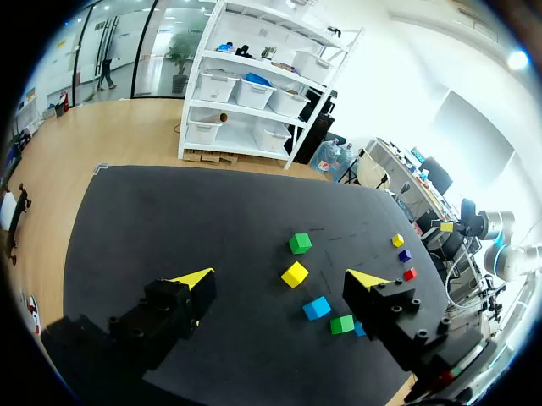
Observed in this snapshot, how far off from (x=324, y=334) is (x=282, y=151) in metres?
1.744

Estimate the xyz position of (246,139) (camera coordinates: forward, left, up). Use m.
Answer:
(1.681, 0.331, 0.679)

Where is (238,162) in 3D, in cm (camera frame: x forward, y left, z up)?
(167.7, 39.7, 42.9)

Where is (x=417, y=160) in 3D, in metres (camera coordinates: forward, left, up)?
(2.347, -2.408, 0.811)

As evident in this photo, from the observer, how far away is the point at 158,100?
1.984 m

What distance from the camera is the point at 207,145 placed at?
4.630ft

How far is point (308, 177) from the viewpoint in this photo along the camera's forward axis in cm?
202.4

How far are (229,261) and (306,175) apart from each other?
1846 millimetres

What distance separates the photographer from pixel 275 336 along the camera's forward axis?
22.1cm

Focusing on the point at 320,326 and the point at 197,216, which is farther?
the point at 197,216

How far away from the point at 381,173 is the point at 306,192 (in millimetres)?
1316

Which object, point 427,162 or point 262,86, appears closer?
point 262,86

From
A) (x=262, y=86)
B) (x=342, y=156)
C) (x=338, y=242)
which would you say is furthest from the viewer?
(x=342, y=156)

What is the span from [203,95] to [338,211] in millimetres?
1250

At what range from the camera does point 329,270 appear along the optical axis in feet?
1.147

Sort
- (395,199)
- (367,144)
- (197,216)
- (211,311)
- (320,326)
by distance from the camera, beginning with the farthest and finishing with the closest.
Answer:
(367,144)
(395,199)
(197,216)
(320,326)
(211,311)

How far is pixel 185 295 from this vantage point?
0.219ft

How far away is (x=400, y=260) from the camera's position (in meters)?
0.480

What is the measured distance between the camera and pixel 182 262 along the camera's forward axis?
24.0 cm

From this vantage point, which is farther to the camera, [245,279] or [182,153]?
[182,153]

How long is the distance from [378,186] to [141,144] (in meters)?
2.347

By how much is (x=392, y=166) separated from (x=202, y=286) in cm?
344.0

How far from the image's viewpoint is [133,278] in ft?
0.596
